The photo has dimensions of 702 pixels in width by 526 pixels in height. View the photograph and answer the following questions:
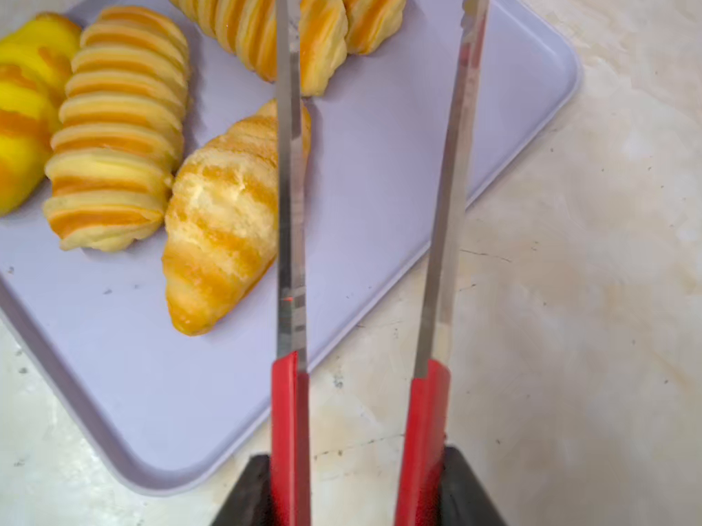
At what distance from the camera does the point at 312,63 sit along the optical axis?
265 millimetres

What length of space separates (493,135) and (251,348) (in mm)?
203

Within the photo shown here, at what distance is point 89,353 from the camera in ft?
0.824

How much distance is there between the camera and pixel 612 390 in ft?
0.900

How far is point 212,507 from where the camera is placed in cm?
24.0

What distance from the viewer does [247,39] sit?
273 millimetres

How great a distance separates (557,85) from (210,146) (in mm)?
246

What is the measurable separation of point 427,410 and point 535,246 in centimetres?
24.0

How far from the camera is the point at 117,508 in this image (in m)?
0.236

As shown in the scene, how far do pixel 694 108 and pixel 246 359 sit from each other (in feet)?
1.182

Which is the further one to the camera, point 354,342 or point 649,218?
point 649,218

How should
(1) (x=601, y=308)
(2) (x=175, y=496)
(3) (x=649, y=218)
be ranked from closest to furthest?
1. (2) (x=175, y=496)
2. (1) (x=601, y=308)
3. (3) (x=649, y=218)

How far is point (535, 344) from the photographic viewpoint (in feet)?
0.910

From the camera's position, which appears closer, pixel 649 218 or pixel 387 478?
pixel 387 478

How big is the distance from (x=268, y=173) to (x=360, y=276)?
0.258ft

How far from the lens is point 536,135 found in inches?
12.01

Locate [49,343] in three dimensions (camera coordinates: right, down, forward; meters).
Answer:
(-0.160, 0.039, 0.250)

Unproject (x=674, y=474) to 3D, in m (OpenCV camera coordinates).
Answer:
(0.180, 0.109, 0.265)

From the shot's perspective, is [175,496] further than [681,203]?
No

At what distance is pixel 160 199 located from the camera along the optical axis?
0.825 ft

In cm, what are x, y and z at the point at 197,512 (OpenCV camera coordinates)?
(-7.6, 11.5, 23.9)

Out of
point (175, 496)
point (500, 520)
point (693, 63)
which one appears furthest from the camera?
point (693, 63)

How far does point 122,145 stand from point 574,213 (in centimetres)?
27.7
